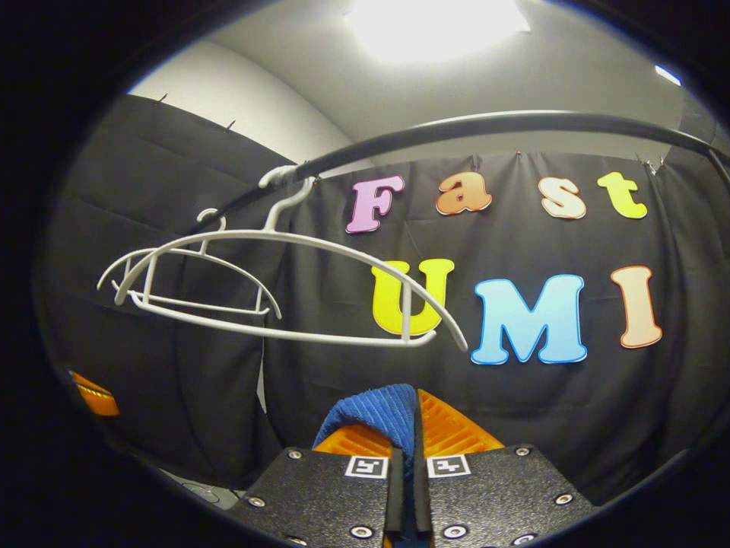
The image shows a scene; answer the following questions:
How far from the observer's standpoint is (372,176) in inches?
45.52

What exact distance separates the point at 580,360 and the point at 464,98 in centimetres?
228.3

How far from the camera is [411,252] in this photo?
913 millimetres

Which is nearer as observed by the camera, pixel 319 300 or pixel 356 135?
pixel 319 300

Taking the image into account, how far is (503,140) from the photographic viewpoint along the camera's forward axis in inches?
70.06

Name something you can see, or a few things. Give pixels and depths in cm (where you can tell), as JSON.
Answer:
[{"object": "rail", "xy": [512, 125], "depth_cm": 11.0}, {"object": "hangers", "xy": [284, 294]}, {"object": "blue garment", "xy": [376, 411], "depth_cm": 10.3}]

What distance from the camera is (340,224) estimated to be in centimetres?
114.0

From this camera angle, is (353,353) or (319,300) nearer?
(353,353)

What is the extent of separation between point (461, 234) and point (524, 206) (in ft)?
0.876

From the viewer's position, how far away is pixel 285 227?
1.242 metres

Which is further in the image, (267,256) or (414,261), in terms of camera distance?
(267,256)

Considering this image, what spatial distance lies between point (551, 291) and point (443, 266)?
0.383 m

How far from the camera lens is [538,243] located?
0.645 m

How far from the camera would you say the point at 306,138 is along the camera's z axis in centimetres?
199.8

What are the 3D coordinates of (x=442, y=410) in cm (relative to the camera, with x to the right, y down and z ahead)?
(3.7, 8.0, 10.4)

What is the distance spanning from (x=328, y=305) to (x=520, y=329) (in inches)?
29.06

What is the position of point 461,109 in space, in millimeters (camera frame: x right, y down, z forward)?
(779, -1707, 1618)

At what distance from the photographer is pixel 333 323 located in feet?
3.222
